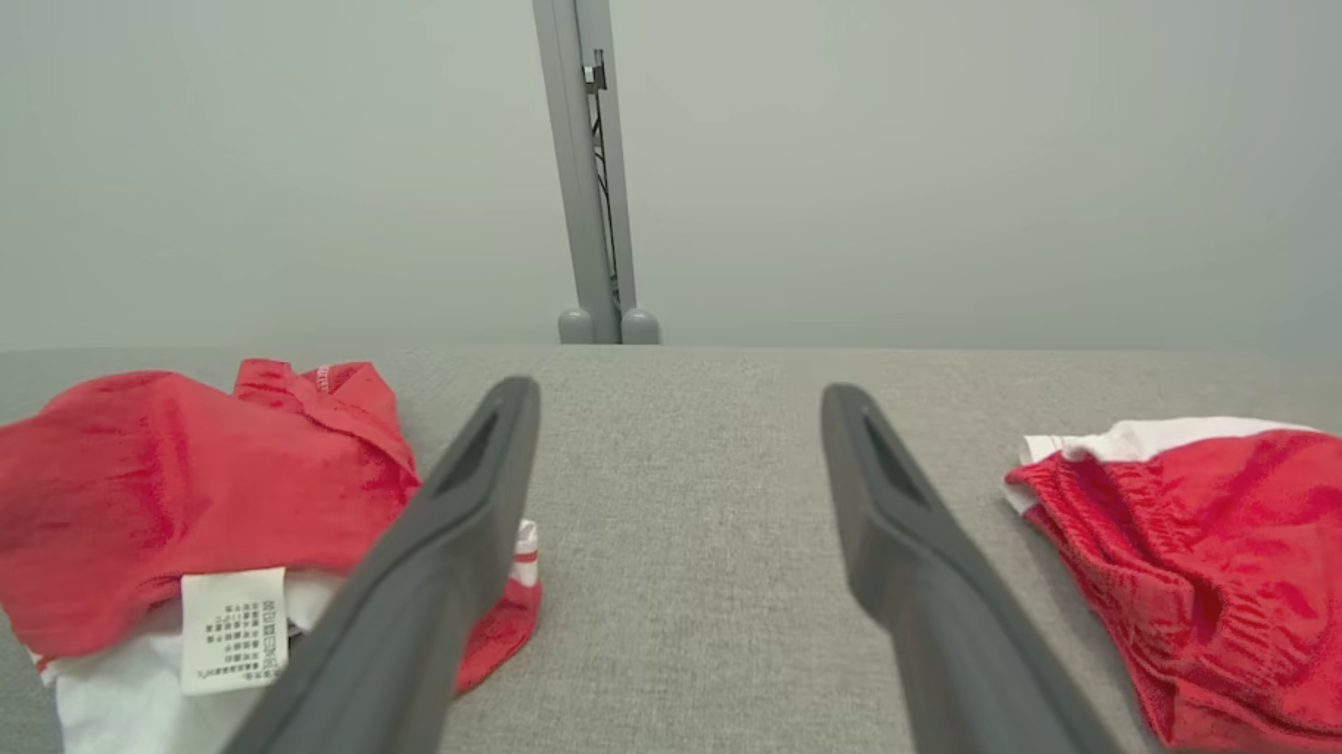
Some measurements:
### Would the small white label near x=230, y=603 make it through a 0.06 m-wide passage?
yep

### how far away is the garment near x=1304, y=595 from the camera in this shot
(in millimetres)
Roughly 208 mm.

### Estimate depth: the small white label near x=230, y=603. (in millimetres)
The small white label near x=230, y=603 sits about 187 mm away.

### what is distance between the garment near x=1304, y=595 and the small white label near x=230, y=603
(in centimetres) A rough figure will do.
Looks like 31 cm.

